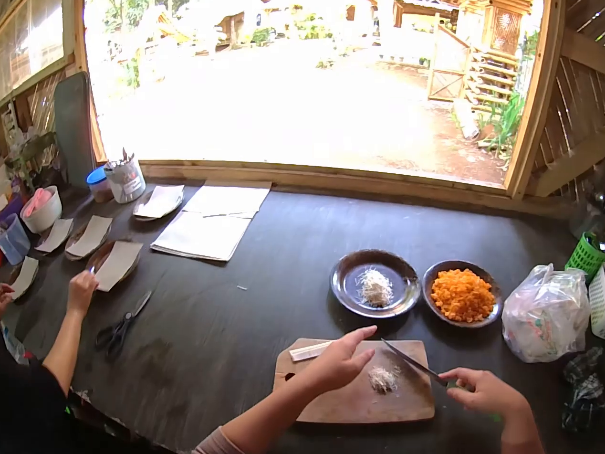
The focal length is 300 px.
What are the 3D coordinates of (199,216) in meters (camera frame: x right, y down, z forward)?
(-0.307, -0.030, 0.845)

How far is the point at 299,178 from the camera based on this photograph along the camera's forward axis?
932mm

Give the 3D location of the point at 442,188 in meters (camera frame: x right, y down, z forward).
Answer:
(0.434, -0.121, 0.845)

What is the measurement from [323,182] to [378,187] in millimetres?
173

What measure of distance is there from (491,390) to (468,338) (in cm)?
19.8

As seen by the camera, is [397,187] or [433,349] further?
[397,187]

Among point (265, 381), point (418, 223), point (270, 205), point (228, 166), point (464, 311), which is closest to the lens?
point (265, 381)

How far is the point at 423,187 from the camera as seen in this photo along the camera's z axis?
861 millimetres

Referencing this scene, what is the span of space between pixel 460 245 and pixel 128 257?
2.886ft

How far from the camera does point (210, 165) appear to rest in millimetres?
998

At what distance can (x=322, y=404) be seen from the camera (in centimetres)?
41.9

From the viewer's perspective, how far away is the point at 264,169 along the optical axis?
3.116 feet

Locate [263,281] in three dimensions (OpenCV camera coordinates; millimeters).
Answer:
(-90, 120, 652)

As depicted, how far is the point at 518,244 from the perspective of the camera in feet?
2.281

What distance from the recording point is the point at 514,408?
27.1cm

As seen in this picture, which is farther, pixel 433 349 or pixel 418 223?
pixel 418 223

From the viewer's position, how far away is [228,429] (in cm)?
31.8

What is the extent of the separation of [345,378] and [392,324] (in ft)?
0.689

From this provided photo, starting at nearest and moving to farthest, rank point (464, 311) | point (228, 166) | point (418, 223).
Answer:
point (464, 311)
point (418, 223)
point (228, 166)

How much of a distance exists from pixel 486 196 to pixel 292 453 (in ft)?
2.884

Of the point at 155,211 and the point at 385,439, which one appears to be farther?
the point at 155,211

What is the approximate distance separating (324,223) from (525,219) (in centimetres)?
67.2

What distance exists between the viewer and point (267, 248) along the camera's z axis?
2.391ft
